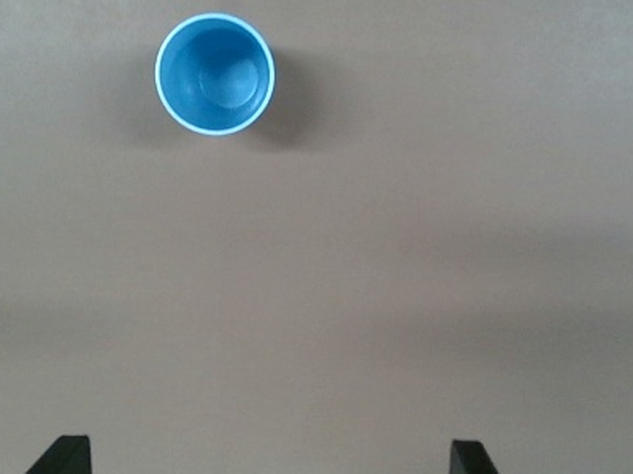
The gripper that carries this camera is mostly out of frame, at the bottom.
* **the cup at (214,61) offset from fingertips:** left by 0.070 m / up by 0.158 m / forward by 0.364 m
